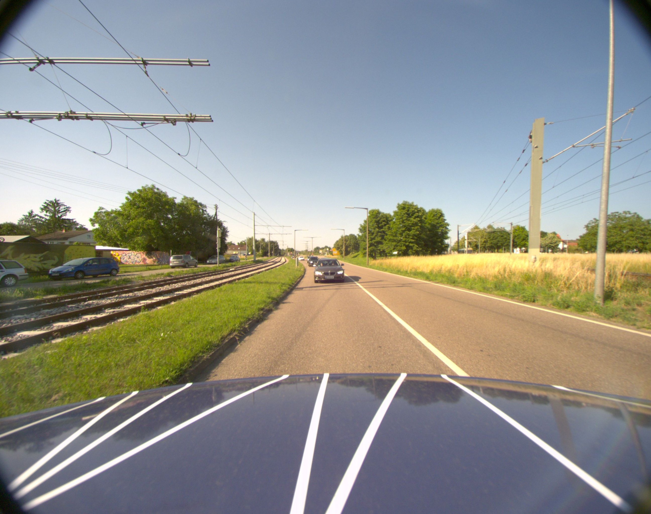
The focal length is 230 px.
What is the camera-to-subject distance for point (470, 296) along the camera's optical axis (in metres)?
8.29

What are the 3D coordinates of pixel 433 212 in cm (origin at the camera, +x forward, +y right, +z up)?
(4385, 2046, 909)

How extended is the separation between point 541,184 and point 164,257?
1960 inches

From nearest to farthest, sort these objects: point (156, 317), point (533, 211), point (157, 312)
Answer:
point (156, 317) → point (157, 312) → point (533, 211)

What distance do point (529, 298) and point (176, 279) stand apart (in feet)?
60.3

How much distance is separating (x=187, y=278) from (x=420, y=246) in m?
35.1

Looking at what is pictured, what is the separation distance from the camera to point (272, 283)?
11487 millimetres

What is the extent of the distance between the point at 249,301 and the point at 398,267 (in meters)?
18.8

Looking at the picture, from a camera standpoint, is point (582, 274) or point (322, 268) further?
point (322, 268)

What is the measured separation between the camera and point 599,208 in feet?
18.1

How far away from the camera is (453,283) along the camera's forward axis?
36.0 feet

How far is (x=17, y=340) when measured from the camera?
4784mm

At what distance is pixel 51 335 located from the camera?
509 cm

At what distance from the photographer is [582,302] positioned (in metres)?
5.81

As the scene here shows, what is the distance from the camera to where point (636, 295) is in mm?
6387

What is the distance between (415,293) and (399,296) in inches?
41.1

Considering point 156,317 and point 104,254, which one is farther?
point 104,254

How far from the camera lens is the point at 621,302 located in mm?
5193

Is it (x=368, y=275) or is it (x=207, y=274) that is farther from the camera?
(x=207, y=274)

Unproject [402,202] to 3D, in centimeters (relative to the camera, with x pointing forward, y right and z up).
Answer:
(4046, 1348, 1007)

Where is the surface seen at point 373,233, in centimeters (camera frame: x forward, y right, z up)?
(4804, 971, 552)

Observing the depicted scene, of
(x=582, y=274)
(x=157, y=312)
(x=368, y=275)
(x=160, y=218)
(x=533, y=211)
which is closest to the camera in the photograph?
(x=157, y=312)

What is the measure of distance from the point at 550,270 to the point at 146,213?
45.8 m
